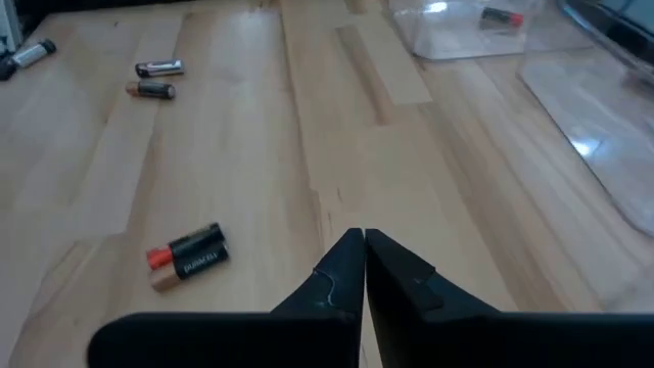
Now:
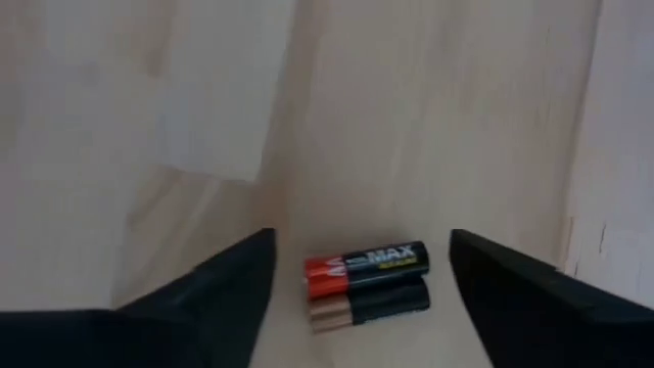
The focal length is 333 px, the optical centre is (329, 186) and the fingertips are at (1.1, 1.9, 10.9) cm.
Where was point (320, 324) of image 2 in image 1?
[160, 286]
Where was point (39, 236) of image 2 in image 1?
out of view
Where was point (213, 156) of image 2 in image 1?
[99, 227]
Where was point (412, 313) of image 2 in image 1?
[218, 271]
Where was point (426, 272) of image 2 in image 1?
[219, 234]
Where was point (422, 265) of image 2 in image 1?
[214, 229]
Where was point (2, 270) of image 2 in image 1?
out of view
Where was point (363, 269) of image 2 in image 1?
[179, 242]
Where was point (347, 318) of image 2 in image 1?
[174, 274]
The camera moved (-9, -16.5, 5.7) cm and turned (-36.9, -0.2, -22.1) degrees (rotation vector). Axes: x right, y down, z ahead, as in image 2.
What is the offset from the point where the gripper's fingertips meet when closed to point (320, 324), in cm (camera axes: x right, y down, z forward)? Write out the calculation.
In image 1: (160, 286)
Lens distortion: small
Corrected for the turn = (160, 286) rotated by (36.9, 0.2, 22.1) degrees = (164, -11)
Parallax in y = -11 − 324 = -335 px
Pixels from centre = -11 − 186 = -197 px
Depth = (focal length × move down − pixels from centre × move ahead) / parallax = (333 × (-16.5) − (-197) × 5.7) / (-335) = (-5494.5 − (-1122.9)) / (-335) = -4371.6 / (-335) = 13.0 cm
Right of the camera = (x − centre x) × depth / focal length = (320 − 329) × 13.0 / 333 = -0.4 cm
Down from the camera = (y − centre y) × depth / focal length = (324 − 186) × 13.0 / 333 = 5.4 cm
Offset = (right, down, depth) − fingertips = (-0.4, 5.4, 13.0) − (1.1, 1.9, 10.9) = (-1.5, 3.5, 2.1) cm
Between the fingers? no
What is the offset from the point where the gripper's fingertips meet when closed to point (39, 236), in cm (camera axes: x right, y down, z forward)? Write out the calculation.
In image 1: out of view, so can't triangulate
Depth ≈ 12.6 cm
Right of the camera = (x − centre x) × depth / focal length = (39 − 329) × 12.6 / 333 = -11.0 cm
Down from the camera = (y − centre y) × depth / focal length = (236 − 186) × 12.6 / 333 = 1.9 cm
Offset = (right, down, depth) − fingertips = (-11.0, 1.9, 12.6) − (1.1, 1.9, 10.9) = (-12.1, 0.0, 1.7) cm
Between the fingers? no
